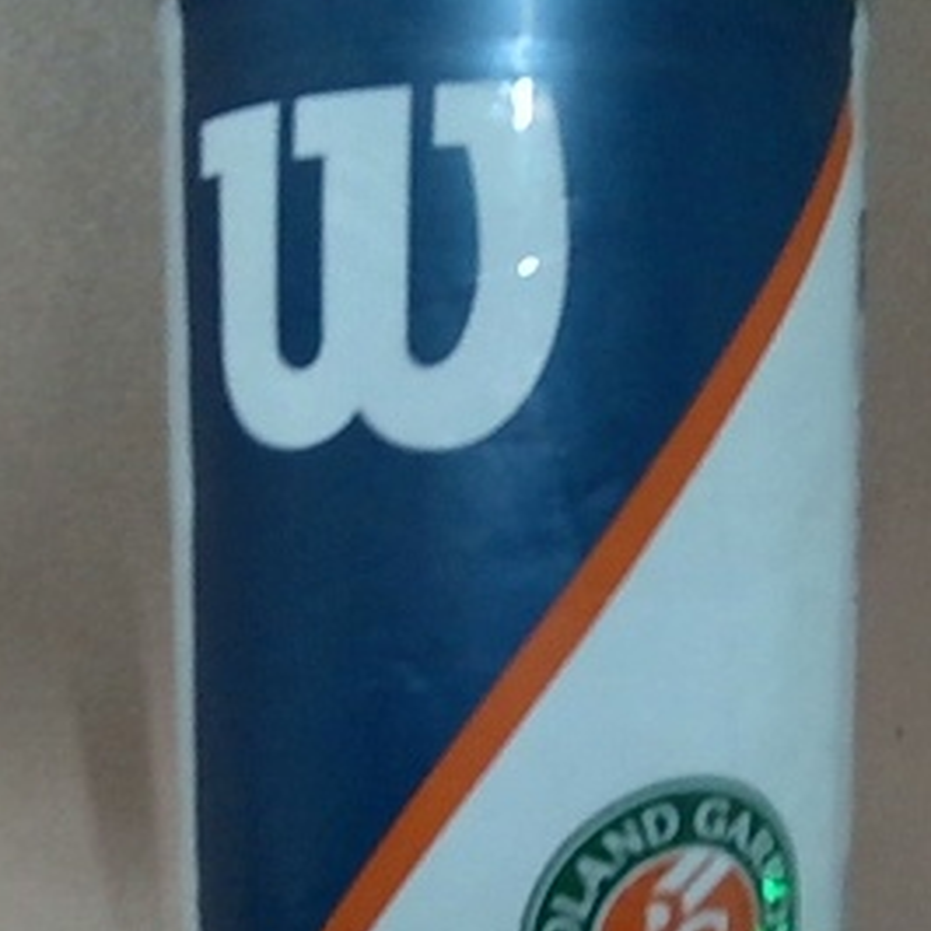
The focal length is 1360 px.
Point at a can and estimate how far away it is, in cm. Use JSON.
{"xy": [519, 176], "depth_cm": 11.0}
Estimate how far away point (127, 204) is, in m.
0.181
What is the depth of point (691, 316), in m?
0.114
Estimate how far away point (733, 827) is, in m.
0.121
